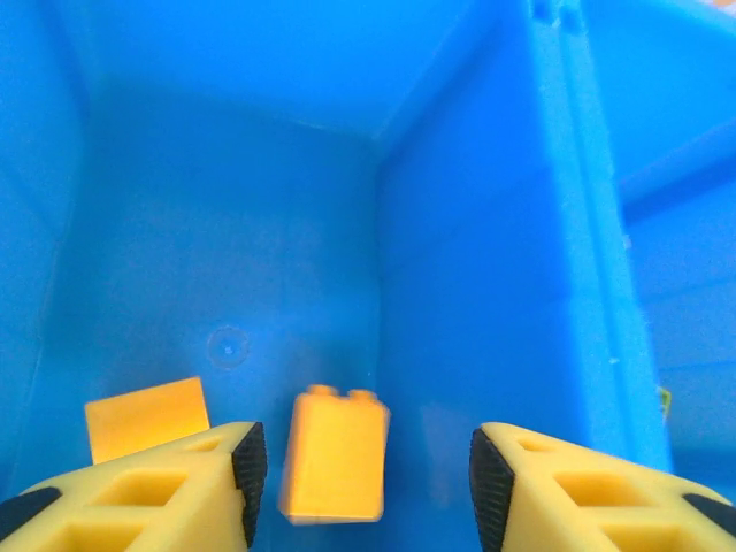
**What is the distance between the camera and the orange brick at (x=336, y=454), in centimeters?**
Around 14.5 cm.

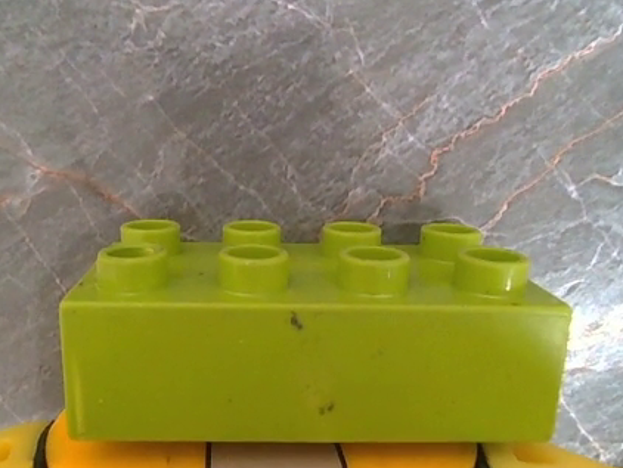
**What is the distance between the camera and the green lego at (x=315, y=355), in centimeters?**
Around 7.1 cm.

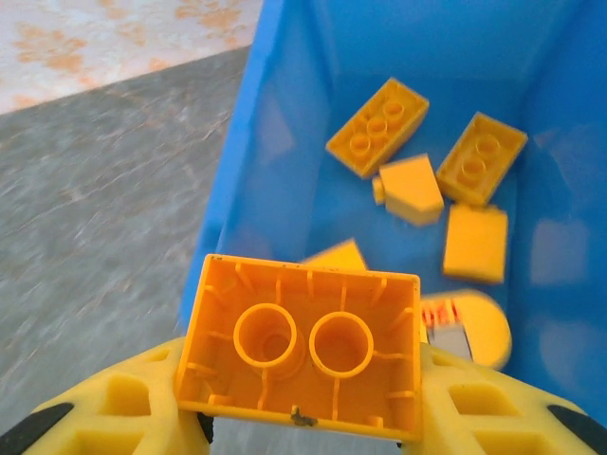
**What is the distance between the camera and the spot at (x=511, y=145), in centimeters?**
Around 21.4 cm.

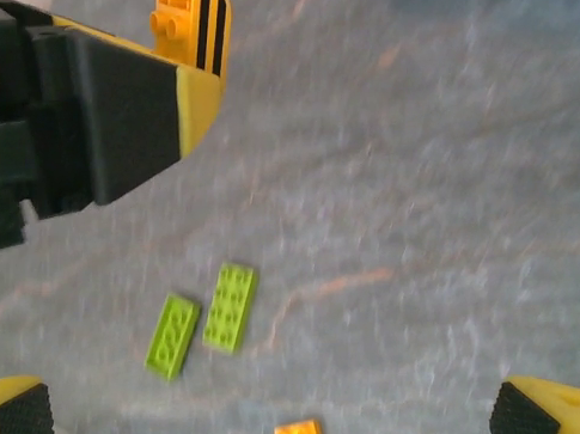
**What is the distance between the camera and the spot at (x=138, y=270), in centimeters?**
Around 44.1 cm.

